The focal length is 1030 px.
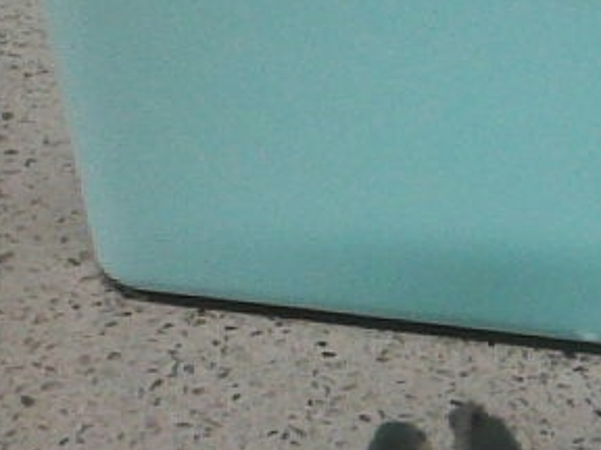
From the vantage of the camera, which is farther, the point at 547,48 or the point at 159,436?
the point at 159,436

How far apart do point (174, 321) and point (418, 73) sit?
0.073 meters

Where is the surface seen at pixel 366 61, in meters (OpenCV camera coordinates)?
(0.010, -0.026, 0.164)

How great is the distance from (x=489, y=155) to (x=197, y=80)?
50mm

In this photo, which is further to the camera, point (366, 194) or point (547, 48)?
point (366, 194)

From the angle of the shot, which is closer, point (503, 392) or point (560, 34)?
point (560, 34)

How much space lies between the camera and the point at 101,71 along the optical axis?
0.176m

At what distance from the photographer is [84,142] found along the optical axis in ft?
0.615

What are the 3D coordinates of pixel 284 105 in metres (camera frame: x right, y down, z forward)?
(-0.002, -0.020, 0.172)

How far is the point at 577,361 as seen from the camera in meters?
0.197

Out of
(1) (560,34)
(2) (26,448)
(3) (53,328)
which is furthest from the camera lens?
(3) (53,328)

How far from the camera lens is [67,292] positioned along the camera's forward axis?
211mm

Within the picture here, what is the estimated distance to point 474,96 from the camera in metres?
0.165

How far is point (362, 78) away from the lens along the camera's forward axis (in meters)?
0.166

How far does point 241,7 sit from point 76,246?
0.081 meters

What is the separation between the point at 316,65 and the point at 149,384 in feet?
0.217

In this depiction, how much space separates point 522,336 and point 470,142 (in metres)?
0.051

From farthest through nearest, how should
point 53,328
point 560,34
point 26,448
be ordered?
point 53,328 → point 26,448 → point 560,34

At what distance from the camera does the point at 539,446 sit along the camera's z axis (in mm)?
178

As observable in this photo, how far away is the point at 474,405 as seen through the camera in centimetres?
18.7

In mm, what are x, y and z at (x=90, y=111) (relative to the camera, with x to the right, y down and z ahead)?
(-35, -19, 182)

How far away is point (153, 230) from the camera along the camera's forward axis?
195mm
